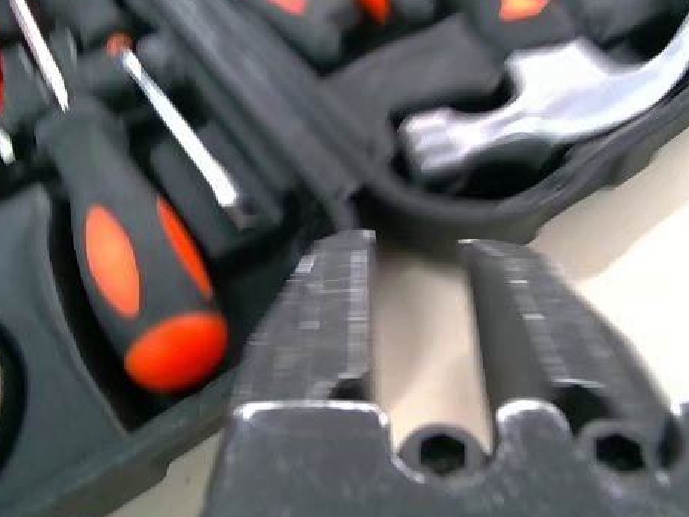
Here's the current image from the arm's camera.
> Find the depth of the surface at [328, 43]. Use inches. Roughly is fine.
Around 7 in.
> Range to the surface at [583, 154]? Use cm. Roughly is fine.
Around 14 cm.
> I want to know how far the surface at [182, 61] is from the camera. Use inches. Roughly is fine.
Around 7 in.
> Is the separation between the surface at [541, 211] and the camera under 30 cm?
Yep.
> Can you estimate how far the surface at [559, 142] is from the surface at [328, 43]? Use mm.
Around 78 mm.
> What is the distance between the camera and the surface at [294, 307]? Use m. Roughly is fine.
Around 0.08 m.
